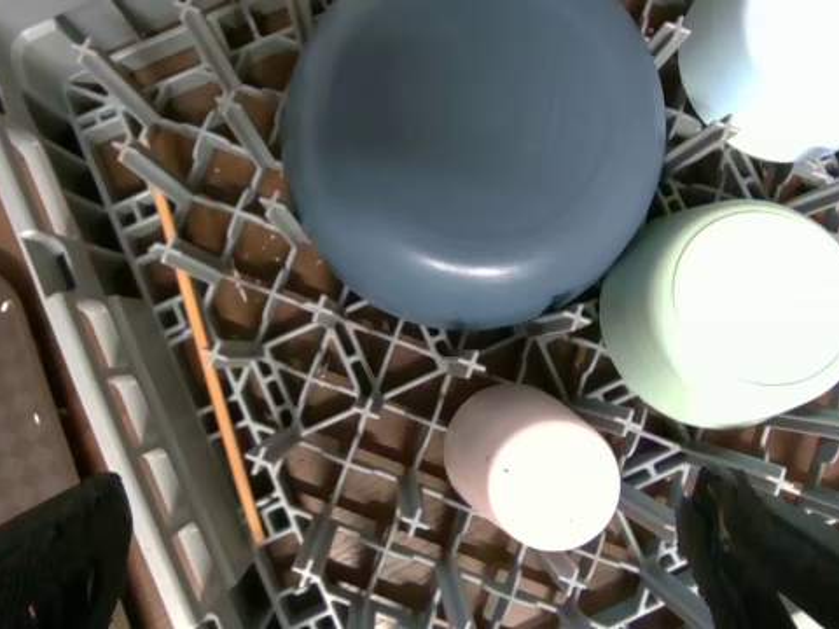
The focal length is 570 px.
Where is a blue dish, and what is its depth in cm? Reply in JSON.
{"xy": [474, 124], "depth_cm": 25.3}
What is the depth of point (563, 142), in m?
0.253
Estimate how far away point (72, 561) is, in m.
0.080
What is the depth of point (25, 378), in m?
0.343
